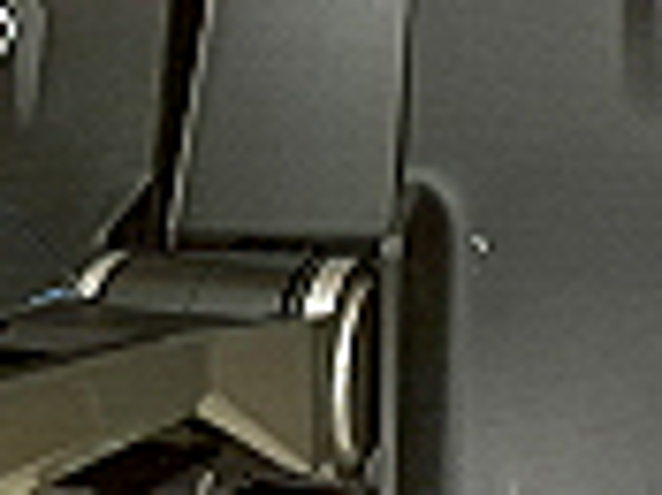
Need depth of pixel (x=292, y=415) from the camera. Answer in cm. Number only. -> 33.2
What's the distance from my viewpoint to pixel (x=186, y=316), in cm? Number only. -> 34.5
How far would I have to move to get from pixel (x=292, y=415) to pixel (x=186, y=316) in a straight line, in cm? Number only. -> 7.2
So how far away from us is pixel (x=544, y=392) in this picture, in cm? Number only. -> 39.4
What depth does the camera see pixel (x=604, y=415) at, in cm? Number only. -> 38.5
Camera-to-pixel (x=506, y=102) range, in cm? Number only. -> 41.8
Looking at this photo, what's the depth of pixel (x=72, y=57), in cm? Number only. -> 54.9
